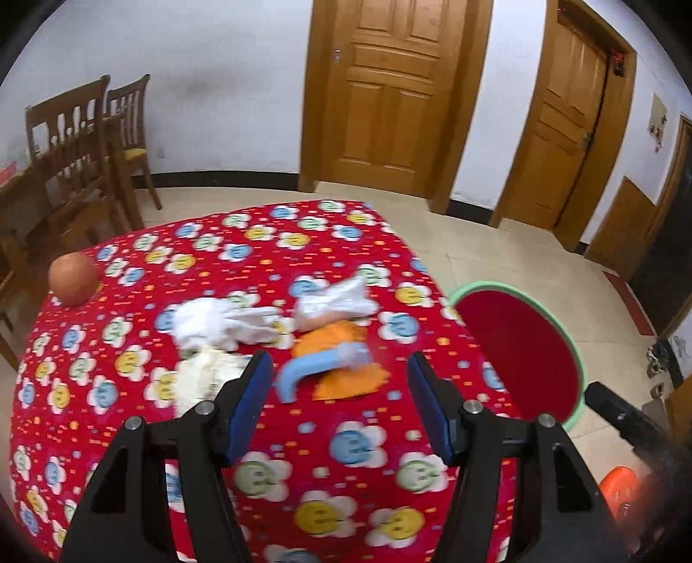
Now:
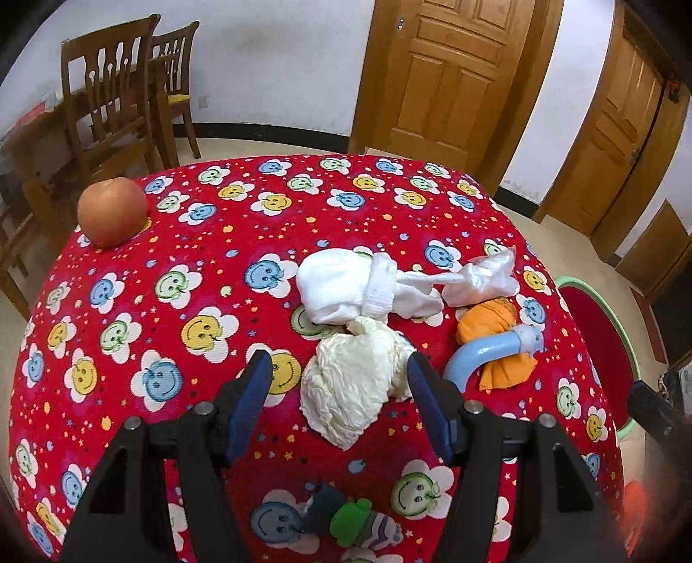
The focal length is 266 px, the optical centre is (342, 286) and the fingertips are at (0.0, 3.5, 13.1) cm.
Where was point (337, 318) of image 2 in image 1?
[193, 346]
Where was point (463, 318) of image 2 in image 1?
[302, 341]
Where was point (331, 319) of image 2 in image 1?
[190, 348]
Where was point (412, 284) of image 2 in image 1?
[240, 319]
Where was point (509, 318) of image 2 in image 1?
[343, 337]
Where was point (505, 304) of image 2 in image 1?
[342, 325]
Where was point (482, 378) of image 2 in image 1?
[317, 390]
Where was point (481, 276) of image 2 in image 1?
[315, 304]
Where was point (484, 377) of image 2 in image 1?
[320, 389]
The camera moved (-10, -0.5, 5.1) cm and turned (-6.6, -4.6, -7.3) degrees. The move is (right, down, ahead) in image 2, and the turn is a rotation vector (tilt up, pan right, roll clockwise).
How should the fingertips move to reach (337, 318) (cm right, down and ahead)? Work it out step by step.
Match in image 1: (193, 346)
Lens distortion: too large to triangulate
Estimated depth ≈ 13.6 cm
Right of the camera = (x − centre x) × depth ÷ focal length = (337 − 342) × 13.6 ÷ 266 = -0.3 cm
Down from the camera = (y − centre y) × depth ÷ focal length = (318 − 286) × 13.6 ÷ 266 = 1.6 cm
From the fingertips = (right, down, depth) − fingertips = (-0.3, 1.6, 13.6) − (0.0, 3.5, 13.1) = (-0.3, -1.9, 0.5) cm
Between the fingers? maybe
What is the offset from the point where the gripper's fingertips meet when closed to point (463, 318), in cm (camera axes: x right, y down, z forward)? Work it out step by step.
Match in image 1: (302, 341)
Lens distortion: too large to triangulate
Estimated depth ≈ 16.2 cm
Right of the camera ≈ 7.9 cm
Down from the camera ≈ 2.1 cm
From the fingertips = (right, down, depth) − fingertips = (7.9, 2.1, 16.2) − (0.0, 3.5, 13.1) = (7.9, -1.4, 3.1) cm
Between the fingers? no
